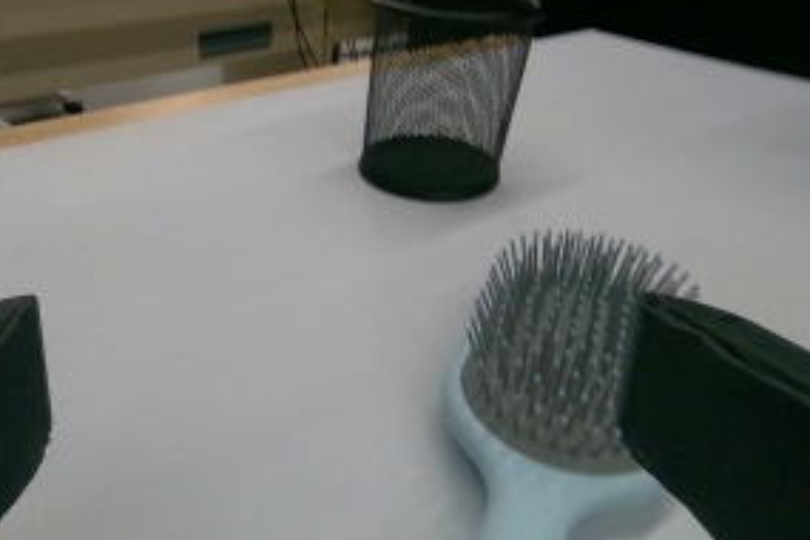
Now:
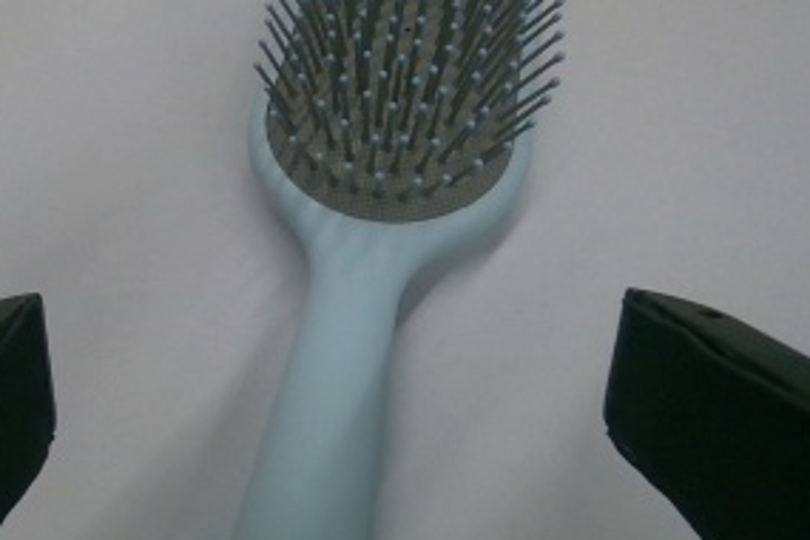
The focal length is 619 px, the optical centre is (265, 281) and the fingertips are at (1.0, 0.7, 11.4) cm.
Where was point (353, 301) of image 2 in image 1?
[528, 525]
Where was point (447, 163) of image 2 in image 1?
[612, 434]
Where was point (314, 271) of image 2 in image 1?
[492, 495]
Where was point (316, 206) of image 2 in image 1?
[499, 444]
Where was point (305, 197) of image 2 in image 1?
[490, 435]
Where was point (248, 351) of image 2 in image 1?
out of view
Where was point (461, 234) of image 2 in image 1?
[623, 497]
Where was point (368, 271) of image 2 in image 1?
[542, 502]
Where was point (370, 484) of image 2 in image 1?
out of view
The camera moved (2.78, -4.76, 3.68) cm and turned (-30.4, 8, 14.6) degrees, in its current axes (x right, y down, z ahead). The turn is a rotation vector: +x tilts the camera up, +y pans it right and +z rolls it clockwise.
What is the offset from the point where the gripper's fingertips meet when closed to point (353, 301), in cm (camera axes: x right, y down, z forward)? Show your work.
Match in image 1: (528, 525)
Lens distortion: small
With the camera's turn undone = (528, 525) rotated by (30.4, -8, -14.6) degrees = (431, 127)
Parallax in y = 127 - 301 = -174 px
Pixels from centre = 127 - 281 = -154 px
Depth = (focal length * move down - pixels from centre * move ahead) / parallax = (619 * (-4.76) - (-154) * 3.68) / (-174) = (-2946.44 - (-566.72)) / (-174) = -2379.72 / (-174) = 13.7 cm
Right of the camera = (x - centre x) * depth / focal length = (353 - 265) * 13.7 / 619 = 1.9 cm
Down from the camera = (y - centre y) * depth / focal length = (301 - 281) * 13.7 / 619 = 0.4 cm
From the fingertips = (right, down, depth) - fingertips = (1.9, 0.4, 13.7) - (1.0, 0.7, 11.4) = (0.9, -0.3, 2.3) cm
If I closed now, would that point be between the fingertips? no
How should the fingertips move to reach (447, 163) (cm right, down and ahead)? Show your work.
Match in image 1: (612, 434)
Lens distortion: small
With the camera's turn undone = (612, 434) rotated by (30.4, -8, -14.6) degrees = (503, 19)
Parallax in y = 19 - 163 = -144 px
Pixels from centre = 19 - 281 = -262 px
Depth = (focal length * move down - pixels from centre * move ahead) / parallax = (619 * (-4.76) - (-262) * 3.68) / (-144) = (-2946.44 - (-964.16)) / (-144) = -1982.28 / (-144) = 13.8 cm
Right of the camera = (x - centre x) * depth / focal length = (447 - 265) * 13.8 / 619 = 4.1 cm
Down from the camera = (y - centre y) * depth / focal length = (163 - 281) * 13.8 / 619 = -2.6 cm
From the fingertips = (right, down, depth) - fingertips = (4.1, -2.6, 13.8) - (1.0, 0.7, 11.4) = (3.1, -3.3, 2.4) cm
If I closed now, would that point be between the fingertips? no
